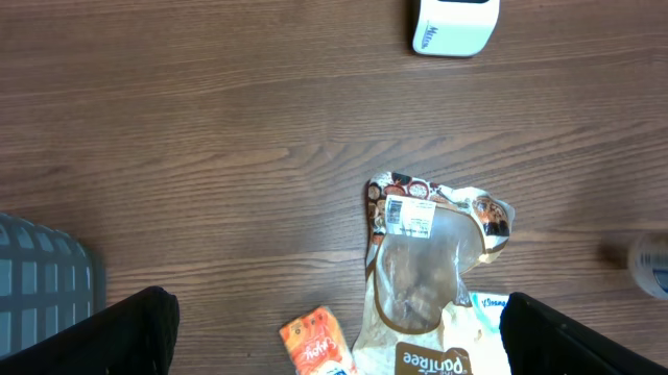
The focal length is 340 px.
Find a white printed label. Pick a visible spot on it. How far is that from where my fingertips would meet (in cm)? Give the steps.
Where the fingertips would meet: at (331, 308), depth: about 9.5 cm
White printed label: at (409, 211), depth: about 32.5 cm
Ahead = object depth - fingertip depth = 32.5 - 9.5 = 23.0 cm
Right of the fingertips: about 7.2 cm
Down from the fingertips: about -1.1 cm
Straight-line distance = sqrt(ahead^2 + right^2 + down^2) = sqrt(23.0^2 + 7.2^2 + (-1.1)^2) = 24.1 cm
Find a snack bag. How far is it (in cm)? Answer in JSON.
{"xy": [430, 333], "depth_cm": 30.8}
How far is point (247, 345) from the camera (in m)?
0.344
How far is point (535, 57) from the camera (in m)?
0.436
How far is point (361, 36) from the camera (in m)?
0.437
